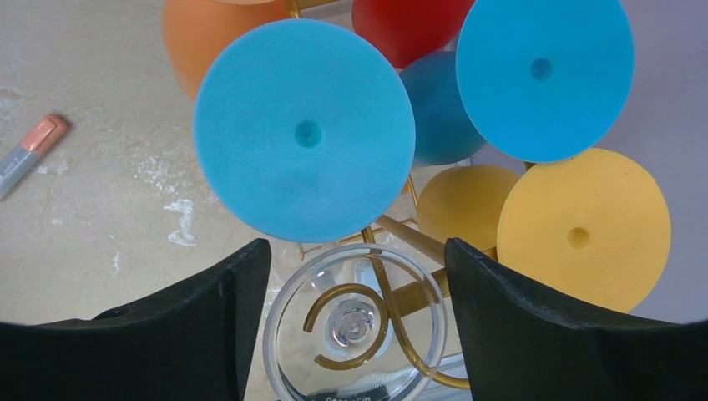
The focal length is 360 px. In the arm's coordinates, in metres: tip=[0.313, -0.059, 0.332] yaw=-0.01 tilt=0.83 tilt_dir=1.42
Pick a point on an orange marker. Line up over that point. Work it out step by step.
Orange marker: pixel (50, 129)
Where the gripper would land: (356, 243)
Offset right in the picture ≈ -0.298 m
Offset up in the picture ≈ 0.079 m
Picture right, in the arm's axes = (cos(yaw), sin(yaw)) = (cos(-0.01), sin(-0.01)) = (1.000, -0.010)
Picture up, in the arm's axes = (-sin(yaw), cos(yaw)) = (0.010, 1.000)
Move = offset right × picture right + offset up × picture up = -0.298 × (1.000, -0.010) + 0.079 × (0.010, 1.000) = (-0.297, 0.082) m
New position = tip + move = (0.313, -0.059) + (-0.297, 0.082) = (0.016, 0.023) m
Length of the move = √((-0.297)² + 0.082²) = 0.308 m
Already lined up (within 0.02 m)? 0.308 ≥ 0.02, so no
